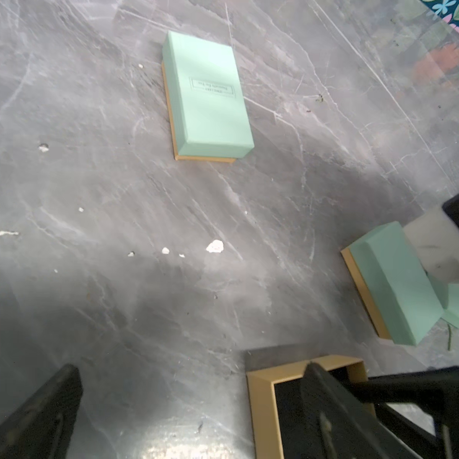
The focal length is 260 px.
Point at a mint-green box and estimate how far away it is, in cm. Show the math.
Position in the image: (212, 131)
Edges: (198, 38), (216, 157)
Span in pixels = √((216 - 198)² + (157 - 38)²) = 120 px
Real span ≈ 8.0 cm
Depth = focal length × real span / span in pixels = 260 × 8.0 / 120 = 17.3 cm
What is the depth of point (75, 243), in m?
0.143
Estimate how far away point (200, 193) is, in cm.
18.2
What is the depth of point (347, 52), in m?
0.315
